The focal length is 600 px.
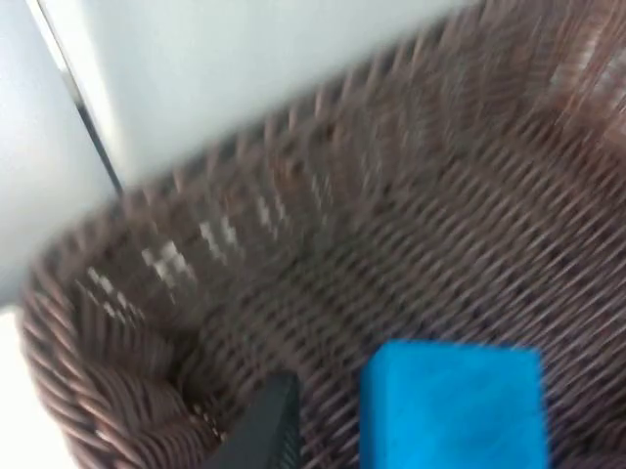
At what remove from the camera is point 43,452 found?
0.762 feet

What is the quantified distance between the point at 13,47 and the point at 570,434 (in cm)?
23.6

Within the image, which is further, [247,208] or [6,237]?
[6,237]

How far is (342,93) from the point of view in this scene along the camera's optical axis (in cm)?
22.0

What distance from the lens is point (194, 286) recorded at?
0.234 metres

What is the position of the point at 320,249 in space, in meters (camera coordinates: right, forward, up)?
(0.002, 0.260, -0.002)

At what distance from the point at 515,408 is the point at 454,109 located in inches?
5.23

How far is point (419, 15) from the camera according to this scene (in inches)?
10.44

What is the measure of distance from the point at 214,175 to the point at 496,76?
135mm

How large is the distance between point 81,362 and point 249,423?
0.108 meters

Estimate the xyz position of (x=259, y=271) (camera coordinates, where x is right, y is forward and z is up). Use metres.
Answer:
(-0.024, 0.250, -0.011)

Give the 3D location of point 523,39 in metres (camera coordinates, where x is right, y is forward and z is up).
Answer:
(0.087, 0.254, 0.087)

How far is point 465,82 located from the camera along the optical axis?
0.819 feet

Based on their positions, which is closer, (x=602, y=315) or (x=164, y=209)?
(x=164, y=209)

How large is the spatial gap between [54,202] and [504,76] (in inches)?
7.83

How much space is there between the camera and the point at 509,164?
0.282 meters

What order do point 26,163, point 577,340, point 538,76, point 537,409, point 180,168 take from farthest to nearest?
point 538,76, point 577,340, point 26,163, point 180,168, point 537,409

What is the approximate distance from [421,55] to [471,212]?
0.256 feet

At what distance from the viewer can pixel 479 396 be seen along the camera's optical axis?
182 mm

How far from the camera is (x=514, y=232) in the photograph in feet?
0.879

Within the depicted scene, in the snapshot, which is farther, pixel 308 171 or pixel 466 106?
pixel 466 106

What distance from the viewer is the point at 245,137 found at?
0.210 m

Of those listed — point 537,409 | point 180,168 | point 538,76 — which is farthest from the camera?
point 538,76
